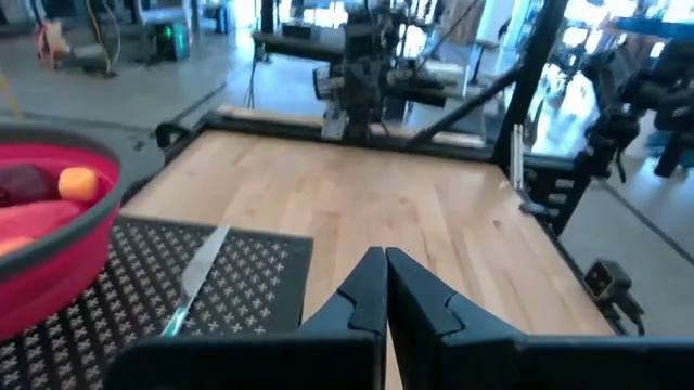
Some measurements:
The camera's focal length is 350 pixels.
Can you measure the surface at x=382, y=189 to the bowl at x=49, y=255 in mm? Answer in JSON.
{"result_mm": 569}
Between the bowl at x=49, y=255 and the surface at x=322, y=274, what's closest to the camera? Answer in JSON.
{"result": "bowl at x=49, y=255"}
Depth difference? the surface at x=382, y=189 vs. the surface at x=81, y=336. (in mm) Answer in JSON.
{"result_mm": 479}
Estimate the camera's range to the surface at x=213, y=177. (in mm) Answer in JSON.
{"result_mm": 671}
